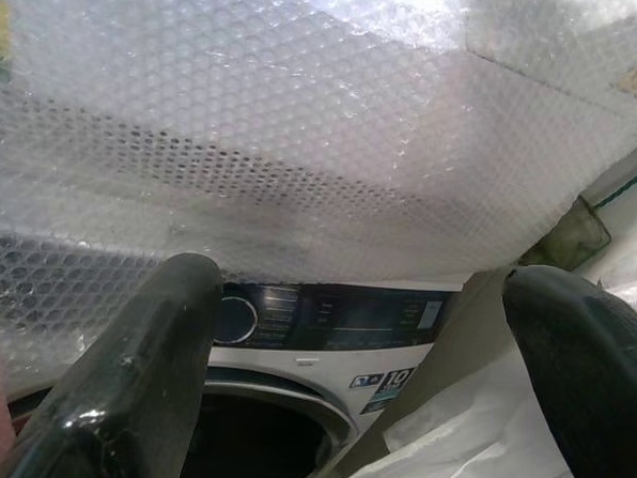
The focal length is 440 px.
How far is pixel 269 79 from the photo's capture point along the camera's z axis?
0.242 meters

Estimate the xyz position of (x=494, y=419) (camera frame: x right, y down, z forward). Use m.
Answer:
(0.170, 0.175, 0.415)

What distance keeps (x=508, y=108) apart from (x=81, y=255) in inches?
12.38

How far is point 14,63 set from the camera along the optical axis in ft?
0.708

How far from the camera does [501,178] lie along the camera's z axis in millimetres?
343

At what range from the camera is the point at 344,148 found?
0.283 meters

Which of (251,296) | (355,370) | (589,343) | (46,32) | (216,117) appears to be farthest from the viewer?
(355,370)

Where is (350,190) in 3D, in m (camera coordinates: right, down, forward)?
(0.023, -0.035, 0.311)

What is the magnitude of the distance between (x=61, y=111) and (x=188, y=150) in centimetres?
7.0

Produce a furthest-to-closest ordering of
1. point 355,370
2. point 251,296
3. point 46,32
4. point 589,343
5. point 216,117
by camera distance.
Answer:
point 355,370 → point 251,296 → point 216,117 → point 46,32 → point 589,343

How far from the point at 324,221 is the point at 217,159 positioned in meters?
0.098

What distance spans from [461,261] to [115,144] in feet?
1.088

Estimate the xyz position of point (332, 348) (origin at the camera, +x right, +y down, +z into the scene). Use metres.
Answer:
(0.016, 0.122, 0.487)

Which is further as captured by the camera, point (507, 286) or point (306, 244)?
point (306, 244)

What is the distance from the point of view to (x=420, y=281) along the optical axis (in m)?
0.492

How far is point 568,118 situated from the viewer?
12.44 inches

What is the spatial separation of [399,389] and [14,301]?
0.479 m

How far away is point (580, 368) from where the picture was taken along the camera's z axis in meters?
0.072

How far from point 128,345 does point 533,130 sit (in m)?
0.328

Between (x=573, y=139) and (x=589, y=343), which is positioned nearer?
(x=589, y=343)

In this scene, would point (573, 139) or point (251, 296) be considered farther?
point (251, 296)

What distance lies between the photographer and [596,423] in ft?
0.223

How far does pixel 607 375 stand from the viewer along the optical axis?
66mm
